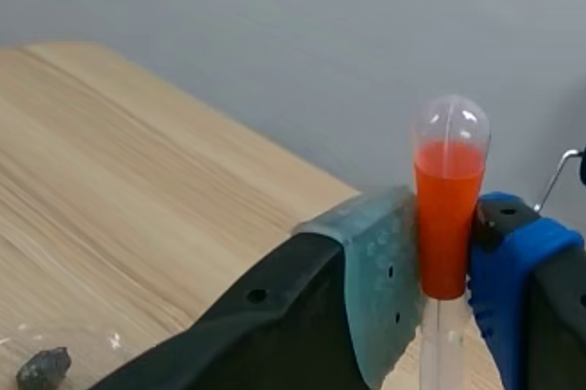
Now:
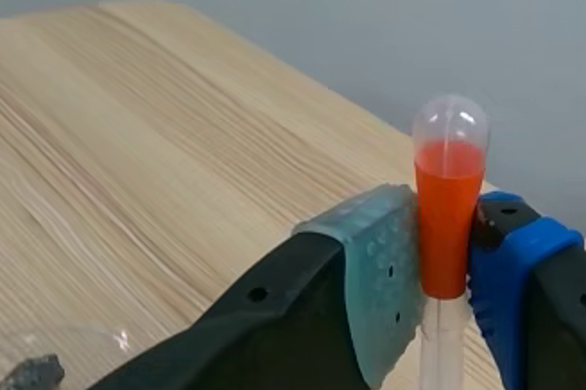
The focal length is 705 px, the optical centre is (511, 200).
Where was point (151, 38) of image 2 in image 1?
[81, 81]
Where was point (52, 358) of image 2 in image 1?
[64, 350]
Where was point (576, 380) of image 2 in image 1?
on the gripper
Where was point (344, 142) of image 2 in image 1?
[270, 177]
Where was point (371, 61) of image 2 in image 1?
[273, 99]
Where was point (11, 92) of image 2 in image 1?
out of view
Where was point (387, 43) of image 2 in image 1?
[289, 83]
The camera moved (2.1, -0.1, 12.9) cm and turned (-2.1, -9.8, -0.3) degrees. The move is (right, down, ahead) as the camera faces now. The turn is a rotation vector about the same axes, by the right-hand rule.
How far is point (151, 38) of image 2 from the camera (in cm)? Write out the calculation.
Match in image 1: (81, 81)
Lens distortion: too large to triangulate
Estimated depth ≈ 65.5 cm
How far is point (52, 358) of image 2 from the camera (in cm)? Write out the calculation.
Match in image 1: (64, 350)
Lens distortion: too large to triangulate
Estimated depth ≈ 31.6 cm
